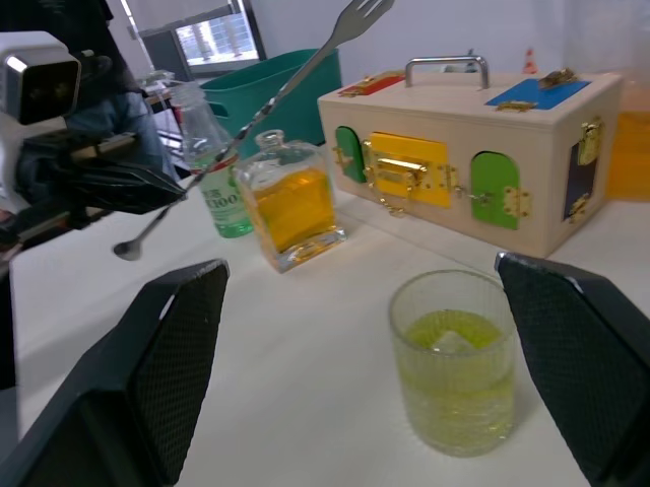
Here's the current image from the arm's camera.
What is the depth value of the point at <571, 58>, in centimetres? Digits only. 39.6
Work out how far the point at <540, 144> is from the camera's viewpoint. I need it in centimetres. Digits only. 31.1
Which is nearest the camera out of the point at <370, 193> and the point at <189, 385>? point at <189, 385>
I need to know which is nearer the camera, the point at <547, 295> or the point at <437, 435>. point at <547, 295>
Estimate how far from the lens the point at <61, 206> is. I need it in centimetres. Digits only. 26.7
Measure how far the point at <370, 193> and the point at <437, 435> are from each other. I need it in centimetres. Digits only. 33.6
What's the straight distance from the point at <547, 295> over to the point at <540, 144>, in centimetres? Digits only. 27.8
